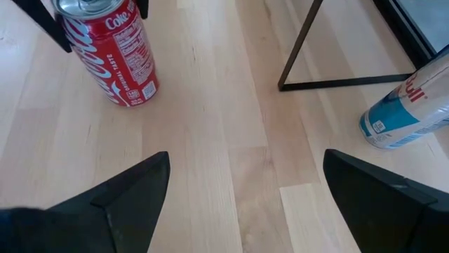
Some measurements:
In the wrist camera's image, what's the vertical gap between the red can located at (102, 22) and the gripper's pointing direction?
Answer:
About 6.9 centimetres up.
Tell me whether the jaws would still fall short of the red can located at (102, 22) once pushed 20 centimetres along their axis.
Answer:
No.
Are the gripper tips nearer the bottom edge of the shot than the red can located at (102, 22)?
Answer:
Yes.
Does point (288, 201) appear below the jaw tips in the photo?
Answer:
Yes.
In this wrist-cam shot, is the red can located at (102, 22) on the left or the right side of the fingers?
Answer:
Left!
